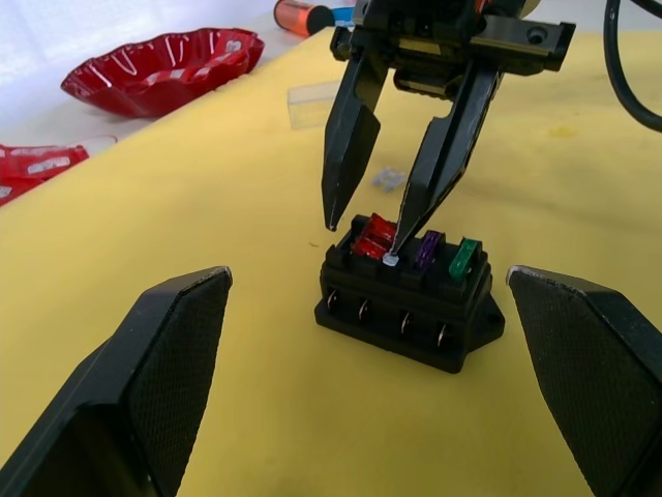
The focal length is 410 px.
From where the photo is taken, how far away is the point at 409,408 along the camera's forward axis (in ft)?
0.47

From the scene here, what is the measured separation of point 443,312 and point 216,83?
0.39 metres

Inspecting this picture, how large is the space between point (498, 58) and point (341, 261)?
0.09 meters

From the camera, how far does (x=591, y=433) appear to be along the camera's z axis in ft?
0.23

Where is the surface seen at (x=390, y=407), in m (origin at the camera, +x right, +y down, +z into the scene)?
(0.022, 0.059, 0.144)

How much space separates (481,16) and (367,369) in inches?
5.30

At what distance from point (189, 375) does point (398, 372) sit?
0.10 meters

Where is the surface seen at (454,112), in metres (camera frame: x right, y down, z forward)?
(0.046, -0.047, 0.147)

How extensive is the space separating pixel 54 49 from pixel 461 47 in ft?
2.10

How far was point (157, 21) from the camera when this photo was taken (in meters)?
0.69

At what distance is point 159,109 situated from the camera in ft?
1.42

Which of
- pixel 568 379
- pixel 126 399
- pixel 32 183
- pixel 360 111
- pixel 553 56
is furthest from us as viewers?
pixel 32 183

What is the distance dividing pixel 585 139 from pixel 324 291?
0.22 meters

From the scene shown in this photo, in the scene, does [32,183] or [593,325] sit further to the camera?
[32,183]

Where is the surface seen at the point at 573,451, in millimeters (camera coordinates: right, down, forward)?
(46, 39, 75)

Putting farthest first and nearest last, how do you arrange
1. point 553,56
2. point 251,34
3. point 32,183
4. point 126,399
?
point 251,34 > point 32,183 > point 553,56 > point 126,399

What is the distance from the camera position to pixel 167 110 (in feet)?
1.43

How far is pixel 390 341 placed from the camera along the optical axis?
0.16 meters

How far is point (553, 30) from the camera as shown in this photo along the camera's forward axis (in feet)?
0.44

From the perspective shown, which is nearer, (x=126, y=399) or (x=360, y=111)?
(x=126, y=399)

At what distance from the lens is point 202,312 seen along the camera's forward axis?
0.08m

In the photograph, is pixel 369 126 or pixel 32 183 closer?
pixel 369 126

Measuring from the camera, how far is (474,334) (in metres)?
0.16
